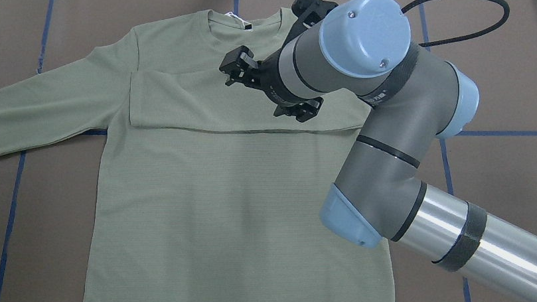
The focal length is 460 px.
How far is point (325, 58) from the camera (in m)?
0.465
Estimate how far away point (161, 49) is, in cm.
96.8
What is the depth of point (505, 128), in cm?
90.4
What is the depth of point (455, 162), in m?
0.884
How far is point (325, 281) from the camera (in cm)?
79.6
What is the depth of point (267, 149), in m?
0.887
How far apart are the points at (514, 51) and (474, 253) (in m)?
0.692
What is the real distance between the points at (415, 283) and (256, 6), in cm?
65.5
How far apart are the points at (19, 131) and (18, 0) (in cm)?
32.7
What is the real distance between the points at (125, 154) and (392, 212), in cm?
55.2
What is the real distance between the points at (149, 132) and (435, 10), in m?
0.668
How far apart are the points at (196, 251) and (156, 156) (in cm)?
20.0
